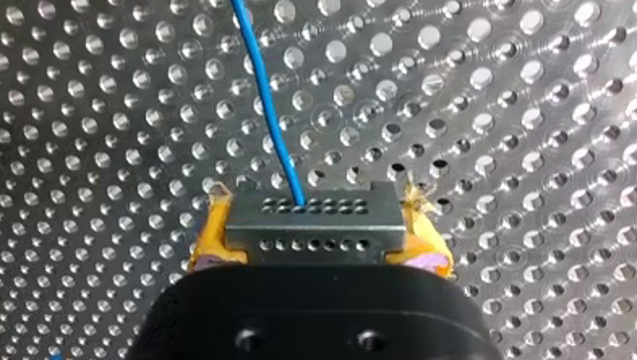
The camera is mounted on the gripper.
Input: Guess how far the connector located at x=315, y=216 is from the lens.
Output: 0.121 m
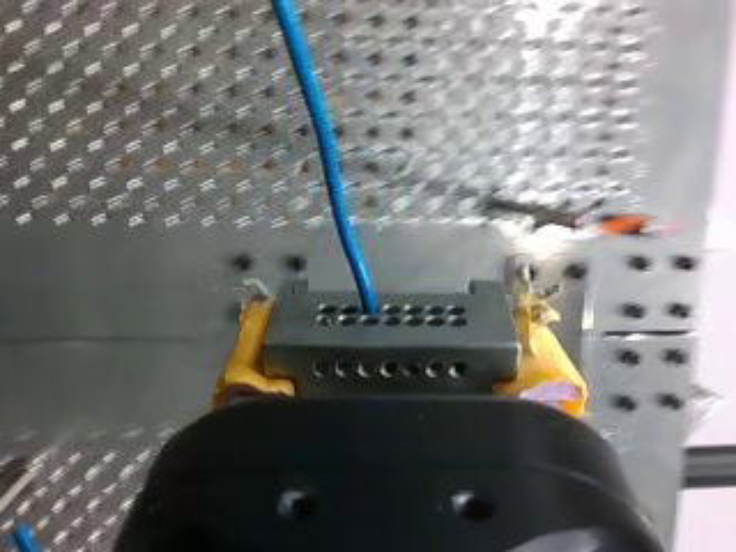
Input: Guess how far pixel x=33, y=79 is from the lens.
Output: 0.407 m
